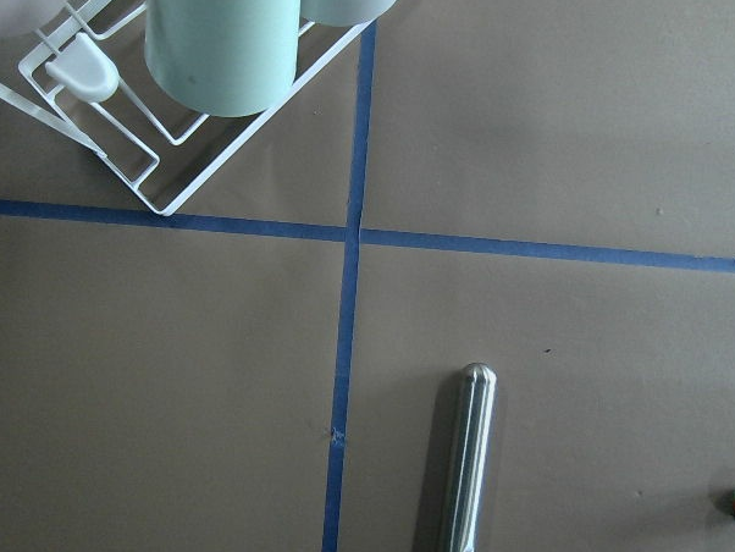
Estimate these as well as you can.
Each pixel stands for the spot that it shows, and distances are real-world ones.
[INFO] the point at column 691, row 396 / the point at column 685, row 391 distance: 0.5 cm
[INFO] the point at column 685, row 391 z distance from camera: 38.3 cm
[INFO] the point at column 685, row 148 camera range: 38.6 cm
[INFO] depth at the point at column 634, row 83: 38.5 cm
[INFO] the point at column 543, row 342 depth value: 37.9 cm
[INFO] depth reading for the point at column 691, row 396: 38.3 cm
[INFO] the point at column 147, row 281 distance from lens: 36.6 cm
